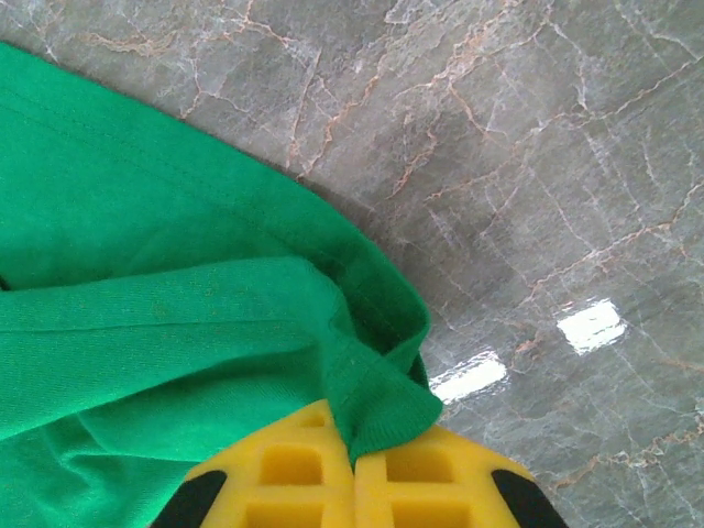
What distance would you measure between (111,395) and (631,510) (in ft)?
0.585

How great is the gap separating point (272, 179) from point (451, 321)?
72 mm

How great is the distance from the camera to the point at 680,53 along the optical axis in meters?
0.110

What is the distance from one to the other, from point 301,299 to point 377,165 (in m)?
0.047

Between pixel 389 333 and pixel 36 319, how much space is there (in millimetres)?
117

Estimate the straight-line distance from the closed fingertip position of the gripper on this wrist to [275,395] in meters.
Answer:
0.054

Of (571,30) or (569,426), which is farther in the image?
(569,426)

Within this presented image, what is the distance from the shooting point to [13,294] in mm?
144

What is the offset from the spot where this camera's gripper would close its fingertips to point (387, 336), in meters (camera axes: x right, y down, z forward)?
(0.009, -0.011, 0.043)

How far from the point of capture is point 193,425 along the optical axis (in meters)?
0.144

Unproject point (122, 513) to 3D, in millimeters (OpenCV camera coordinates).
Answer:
(-90, 98, 165)

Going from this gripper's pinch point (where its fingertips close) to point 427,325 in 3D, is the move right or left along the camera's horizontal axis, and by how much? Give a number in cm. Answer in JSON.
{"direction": "right", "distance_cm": 2.1}

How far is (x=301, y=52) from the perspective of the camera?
0.411 ft

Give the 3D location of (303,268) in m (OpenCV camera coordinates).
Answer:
(-0.016, 0.003, 0.131)

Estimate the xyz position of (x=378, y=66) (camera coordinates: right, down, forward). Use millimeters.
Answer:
(6, -56, 123)

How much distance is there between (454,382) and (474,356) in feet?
0.037

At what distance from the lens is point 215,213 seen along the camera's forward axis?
0.457 feet

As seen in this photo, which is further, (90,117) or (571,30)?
(90,117)

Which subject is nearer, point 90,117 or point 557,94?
point 557,94

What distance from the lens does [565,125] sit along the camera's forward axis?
4.66 inches

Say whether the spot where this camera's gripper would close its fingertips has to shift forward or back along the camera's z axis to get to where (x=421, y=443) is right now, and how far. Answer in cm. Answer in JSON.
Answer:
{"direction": "back", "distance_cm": 2.2}

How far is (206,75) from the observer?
0.131m

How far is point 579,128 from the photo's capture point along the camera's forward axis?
4.65 inches

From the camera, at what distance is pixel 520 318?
0.438 feet

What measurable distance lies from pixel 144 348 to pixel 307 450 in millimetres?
91
